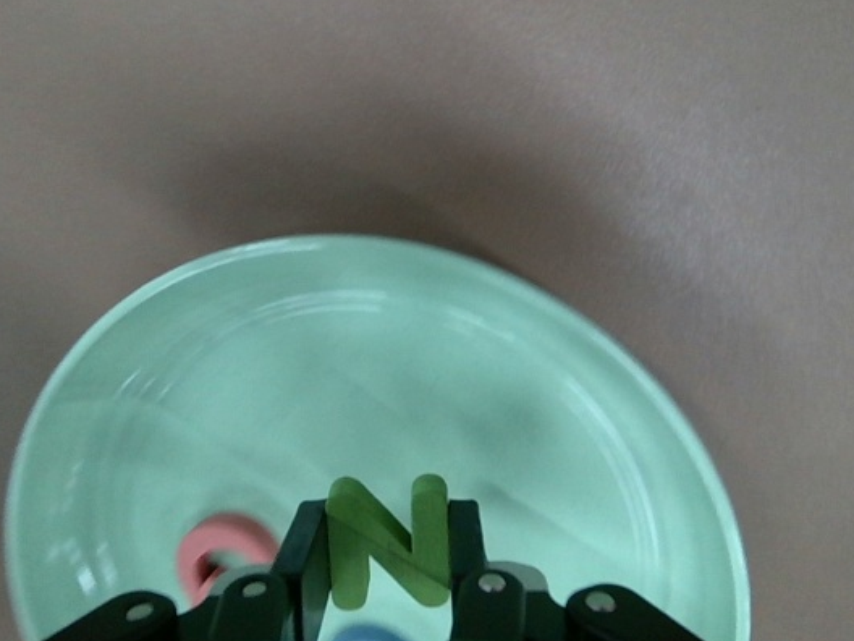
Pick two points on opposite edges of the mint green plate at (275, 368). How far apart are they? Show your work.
Actual size ≈ 17.6 cm
Edge pixels: (24, 434), (706, 454)
Apparent size = √((706 − 24)² + (454 − 434)²) = 682 px
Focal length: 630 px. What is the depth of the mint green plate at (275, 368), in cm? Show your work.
Depth = focal length × actual size ÷ apparent size = 630 × 17.6 ÷ 682 = 16.3 cm
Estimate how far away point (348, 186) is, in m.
0.169
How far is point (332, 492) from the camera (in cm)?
14.5
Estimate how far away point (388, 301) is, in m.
0.167
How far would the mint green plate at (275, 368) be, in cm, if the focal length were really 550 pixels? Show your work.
Depth = focal length × actual size ÷ apparent size = 550 × 17.6 ÷ 682 = 14.2 cm
